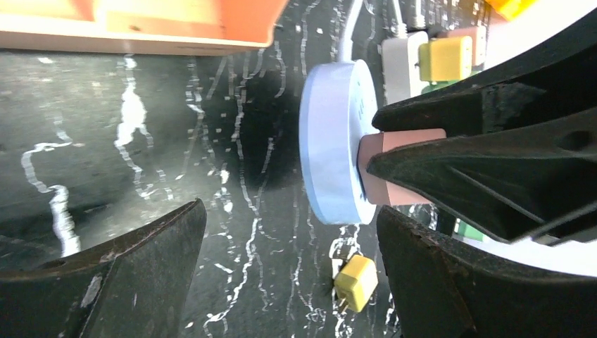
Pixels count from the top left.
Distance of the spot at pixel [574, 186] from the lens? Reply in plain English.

I'd say 12.2 centimetres.

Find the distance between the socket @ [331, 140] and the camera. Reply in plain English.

About 16.1 centimetres.

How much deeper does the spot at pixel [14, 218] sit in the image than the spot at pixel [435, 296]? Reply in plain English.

Close to 4.3 centimetres.

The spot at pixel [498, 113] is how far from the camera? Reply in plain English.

15.5 centimetres from the camera.

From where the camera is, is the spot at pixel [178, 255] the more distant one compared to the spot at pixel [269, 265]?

no

